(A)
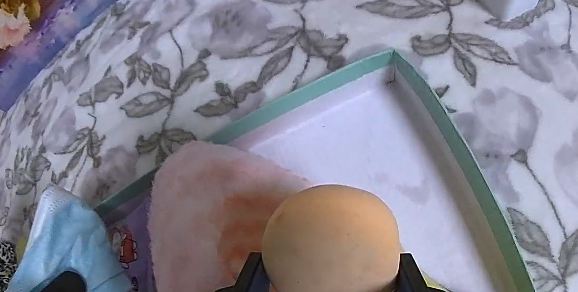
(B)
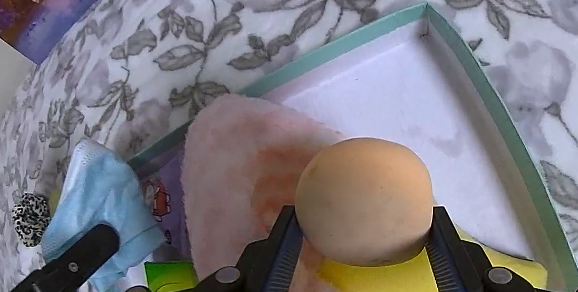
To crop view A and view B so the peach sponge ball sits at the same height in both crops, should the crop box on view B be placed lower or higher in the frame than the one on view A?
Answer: Higher
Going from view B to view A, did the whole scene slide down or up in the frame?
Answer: Down
